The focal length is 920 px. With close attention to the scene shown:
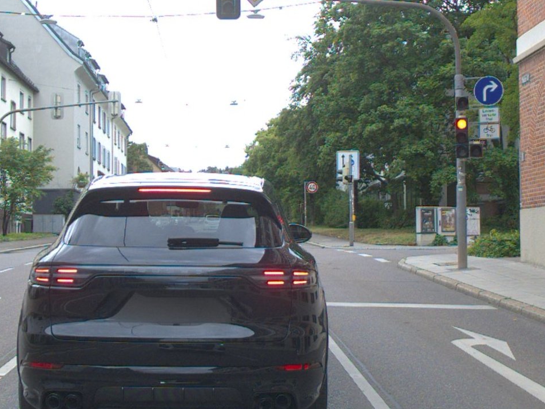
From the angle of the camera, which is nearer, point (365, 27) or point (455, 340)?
point (455, 340)

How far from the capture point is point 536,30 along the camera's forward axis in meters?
19.1

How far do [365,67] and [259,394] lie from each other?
128 ft

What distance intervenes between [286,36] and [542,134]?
3810 cm

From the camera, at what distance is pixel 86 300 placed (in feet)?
17.5

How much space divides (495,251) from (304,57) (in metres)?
31.9

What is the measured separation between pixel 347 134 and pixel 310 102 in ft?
32.6

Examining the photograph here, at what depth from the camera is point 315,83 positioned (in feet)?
168

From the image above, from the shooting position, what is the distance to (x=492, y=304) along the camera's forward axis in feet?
47.1

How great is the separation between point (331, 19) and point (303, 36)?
31.8 ft

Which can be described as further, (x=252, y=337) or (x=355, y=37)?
(x=355, y=37)

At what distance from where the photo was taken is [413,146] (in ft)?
133

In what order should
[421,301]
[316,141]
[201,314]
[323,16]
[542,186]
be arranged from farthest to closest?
[316,141] → [323,16] → [542,186] → [421,301] → [201,314]

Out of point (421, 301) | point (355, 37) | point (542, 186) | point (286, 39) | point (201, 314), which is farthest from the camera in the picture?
point (286, 39)

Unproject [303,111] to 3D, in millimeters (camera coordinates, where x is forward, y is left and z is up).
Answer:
(55660, -1879, 5362)

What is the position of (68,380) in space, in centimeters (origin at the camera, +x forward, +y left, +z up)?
(538, 120, -98)

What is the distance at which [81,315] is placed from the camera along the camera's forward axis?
5.36m

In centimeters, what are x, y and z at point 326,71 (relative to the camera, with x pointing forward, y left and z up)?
(5149, -301, 705)

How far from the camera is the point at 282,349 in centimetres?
533

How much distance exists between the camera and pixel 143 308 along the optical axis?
17.4 ft

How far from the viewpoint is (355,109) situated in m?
44.1

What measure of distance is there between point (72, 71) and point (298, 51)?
21.3 metres

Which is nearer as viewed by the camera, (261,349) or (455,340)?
(261,349)
